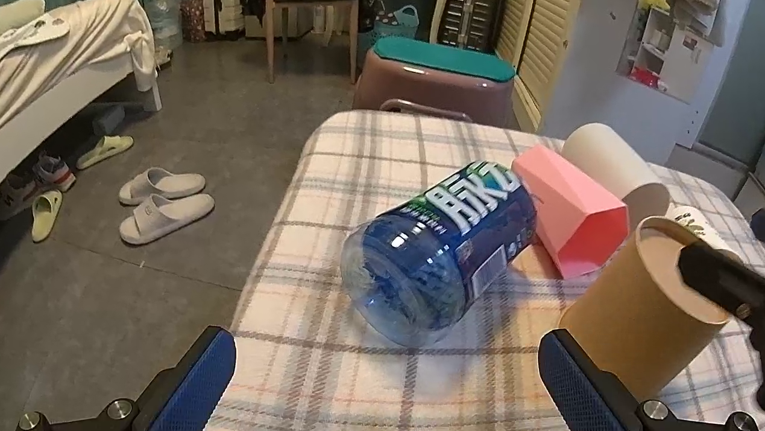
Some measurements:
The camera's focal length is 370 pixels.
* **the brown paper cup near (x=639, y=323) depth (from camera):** 14cm
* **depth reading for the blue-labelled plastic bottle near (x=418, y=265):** 17cm
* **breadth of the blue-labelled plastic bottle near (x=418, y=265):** 6cm
